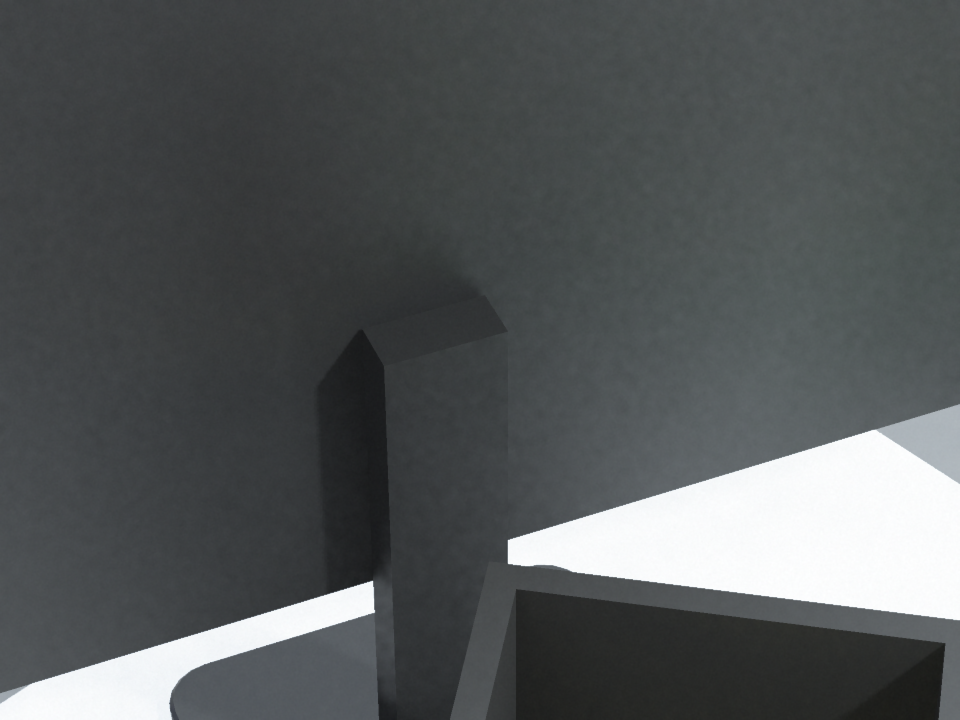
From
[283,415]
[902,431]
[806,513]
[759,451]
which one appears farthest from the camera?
[902,431]

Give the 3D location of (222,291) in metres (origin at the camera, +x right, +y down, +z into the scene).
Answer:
(-0.103, -0.027, 1.218)

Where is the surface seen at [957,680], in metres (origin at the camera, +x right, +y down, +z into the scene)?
(0.187, 0.126, 1.193)

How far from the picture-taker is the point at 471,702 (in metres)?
1.186

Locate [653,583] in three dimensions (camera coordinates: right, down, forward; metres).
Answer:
(0.070, 0.091, 1.233)

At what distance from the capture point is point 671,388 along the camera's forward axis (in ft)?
4.460

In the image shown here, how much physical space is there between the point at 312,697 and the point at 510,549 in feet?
0.479

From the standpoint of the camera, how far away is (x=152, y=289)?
1203 millimetres

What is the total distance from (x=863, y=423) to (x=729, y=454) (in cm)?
7.0

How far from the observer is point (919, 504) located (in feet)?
5.178

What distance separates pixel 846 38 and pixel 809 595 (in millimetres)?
366

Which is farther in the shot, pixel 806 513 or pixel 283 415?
pixel 806 513

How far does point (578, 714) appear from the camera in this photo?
127.5cm

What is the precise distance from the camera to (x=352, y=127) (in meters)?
1.191

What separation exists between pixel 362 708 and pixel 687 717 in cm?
24.5

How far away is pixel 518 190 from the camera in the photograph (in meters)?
1.247

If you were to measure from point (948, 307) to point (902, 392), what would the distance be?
50mm

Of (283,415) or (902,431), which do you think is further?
(902,431)

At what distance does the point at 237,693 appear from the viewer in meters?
1.471

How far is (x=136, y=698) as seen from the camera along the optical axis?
1482mm

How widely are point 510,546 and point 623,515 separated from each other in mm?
63

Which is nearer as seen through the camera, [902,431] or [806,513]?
[806,513]

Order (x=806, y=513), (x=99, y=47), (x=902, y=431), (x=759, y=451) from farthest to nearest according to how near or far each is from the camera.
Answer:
1. (x=902, y=431)
2. (x=806, y=513)
3. (x=759, y=451)
4. (x=99, y=47)
